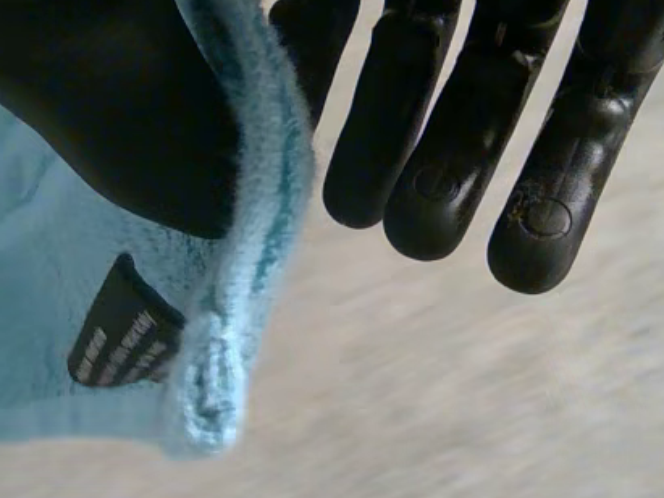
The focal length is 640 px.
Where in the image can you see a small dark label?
(125, 325)

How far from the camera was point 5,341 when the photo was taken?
528 millimetres

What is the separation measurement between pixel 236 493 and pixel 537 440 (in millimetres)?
325

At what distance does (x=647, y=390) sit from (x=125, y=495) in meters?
0.569

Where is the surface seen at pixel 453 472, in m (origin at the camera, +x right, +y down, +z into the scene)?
(0.127, 0.235, 0.658)

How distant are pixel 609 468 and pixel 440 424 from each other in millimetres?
220

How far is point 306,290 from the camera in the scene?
61.0cm

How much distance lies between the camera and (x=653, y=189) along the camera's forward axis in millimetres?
699

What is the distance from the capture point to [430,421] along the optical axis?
65.0 centimetres

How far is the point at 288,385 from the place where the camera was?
2.001 feet

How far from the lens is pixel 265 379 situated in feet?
1.982

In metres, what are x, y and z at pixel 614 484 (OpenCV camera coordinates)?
(0.322, 0.268, 0.710)

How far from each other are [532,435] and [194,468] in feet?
1.173

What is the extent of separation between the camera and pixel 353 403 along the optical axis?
62.8 cm

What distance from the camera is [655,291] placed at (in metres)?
0.708
